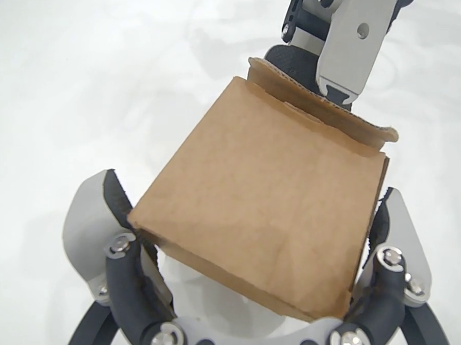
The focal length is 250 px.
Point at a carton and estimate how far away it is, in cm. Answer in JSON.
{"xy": [275, 170], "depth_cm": 9.9}
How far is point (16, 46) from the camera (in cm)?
19.6
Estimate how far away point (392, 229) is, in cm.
9.5
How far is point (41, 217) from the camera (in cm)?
14.7
